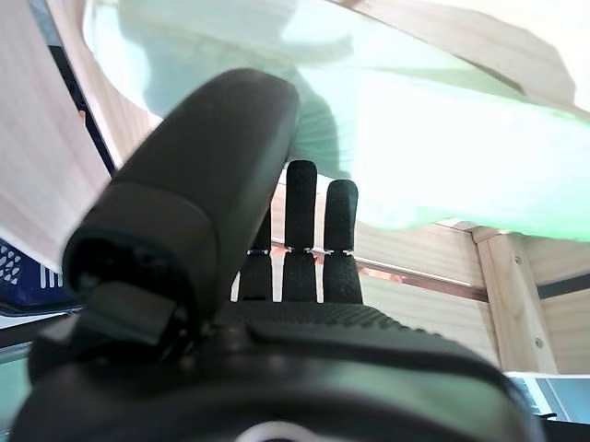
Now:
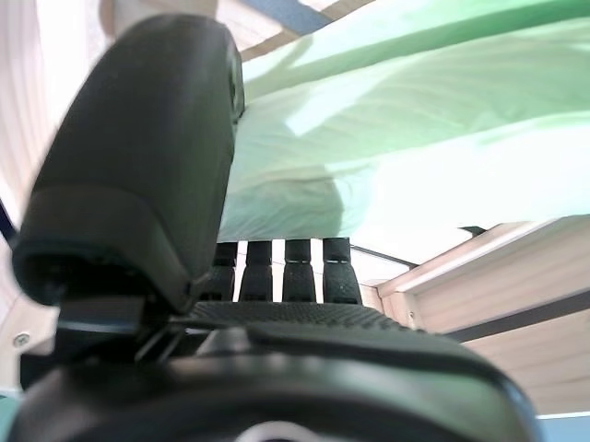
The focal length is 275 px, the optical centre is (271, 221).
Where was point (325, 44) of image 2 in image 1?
out of view
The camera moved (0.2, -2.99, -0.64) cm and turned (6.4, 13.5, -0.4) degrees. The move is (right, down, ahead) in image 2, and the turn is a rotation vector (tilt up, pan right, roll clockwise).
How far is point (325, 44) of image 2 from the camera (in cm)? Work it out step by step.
Same point in image 1: out of view, so can't triangulate
Depth by eye ≈ 12.7 cm
